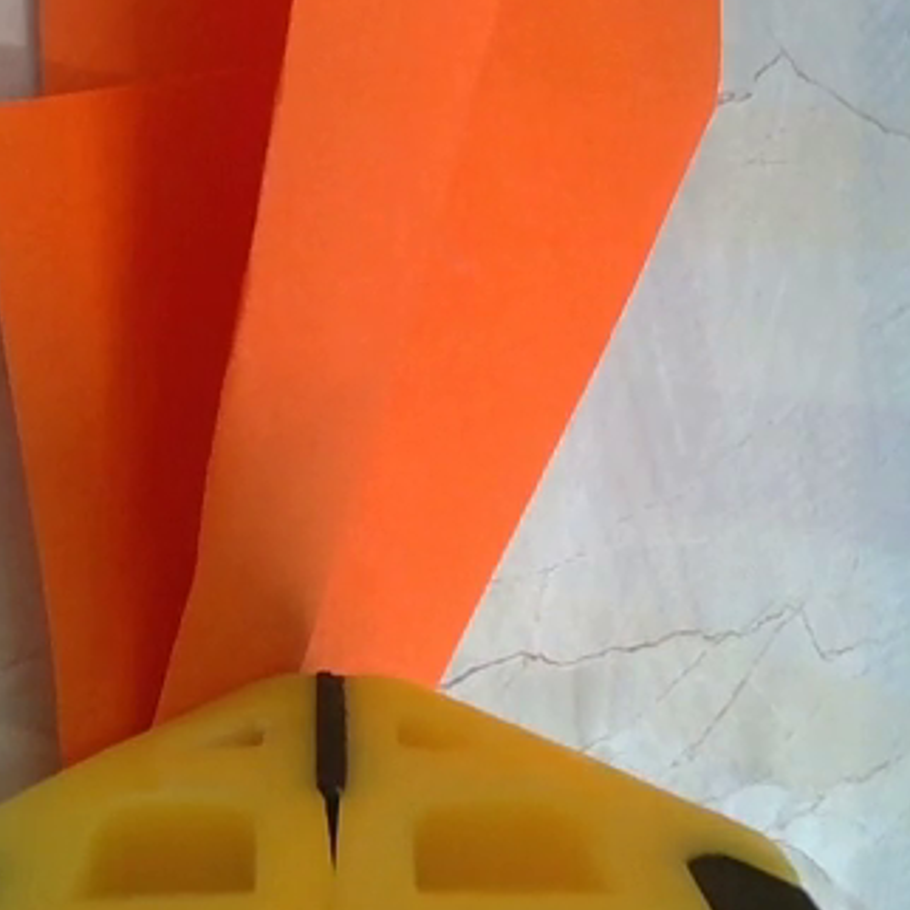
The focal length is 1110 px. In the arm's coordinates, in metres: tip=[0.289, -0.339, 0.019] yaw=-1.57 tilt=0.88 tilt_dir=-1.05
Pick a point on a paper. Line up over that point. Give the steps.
Paper: pixel (397, 204)
Spot straight below the gripper: (291, 723)
Error right in the image ≈ 0.007 m
Error up in the image ≈ 0.045 m
Image right, in the arm's axes = (cos(yaw), sin(yaw)) = (cos(-1.57), sin(-1.57)) = (0.001, -1.000)
Image up, in the arm's axes = (-sin(yaw), cos(yaw)) = (1.000, 0.001)
Move = error right · image right + error up · image up = 0.007 · (0.001, -1.000) + 0.045 · (1.000, 0.001) = (0.045, -0.007) m
New position = tip + move = (0.289, -0.339) + (0.045, -0.007) = (0.334, -0.346) m
Distance to move = √(0.045² + (-0.007)²) = 0.046 m
Lined up before moving (within 0.02 m)? 0.046 ≥ 0.02, so no
